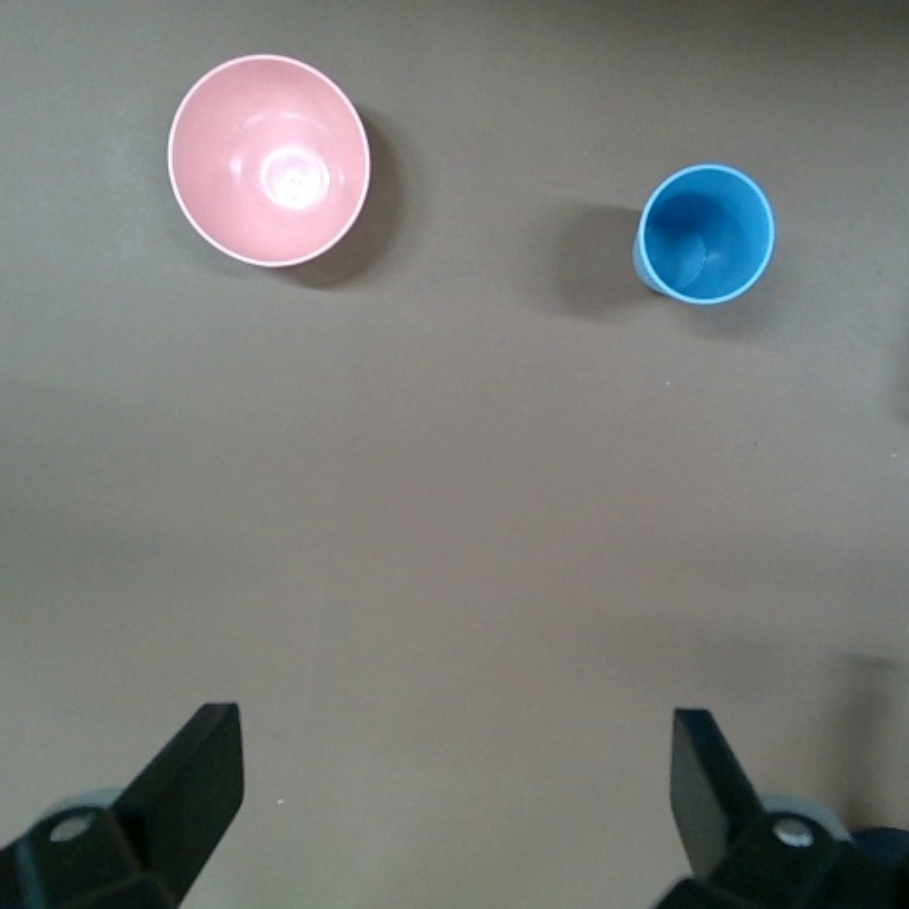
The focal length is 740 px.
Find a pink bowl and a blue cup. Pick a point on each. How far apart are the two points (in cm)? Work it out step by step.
Pink bowl: at (269, 142), depth ≈ 52.4 cm
Blue cup: at (707, 231), depth ≈ 52.6 cm
Gap in the image plane ≈ 32.1 cm
Depth gap = 52.6 - 52.4 = 0.2 cm
Total distance = √(gap in the image plane² + depth gap²) = √(32.1² + 0.2²) = 32.1 cm
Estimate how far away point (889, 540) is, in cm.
58.3
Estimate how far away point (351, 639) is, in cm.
59.4
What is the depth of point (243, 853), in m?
0.625
